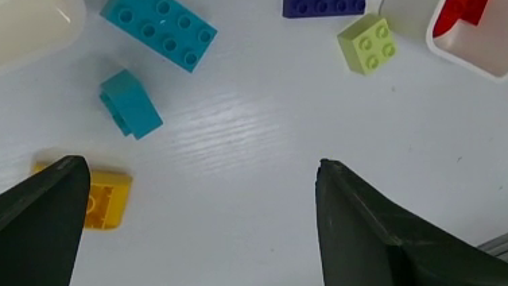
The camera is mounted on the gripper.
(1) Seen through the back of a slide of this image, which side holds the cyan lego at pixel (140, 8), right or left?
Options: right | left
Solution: right
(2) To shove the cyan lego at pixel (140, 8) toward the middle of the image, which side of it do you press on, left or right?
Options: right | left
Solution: left
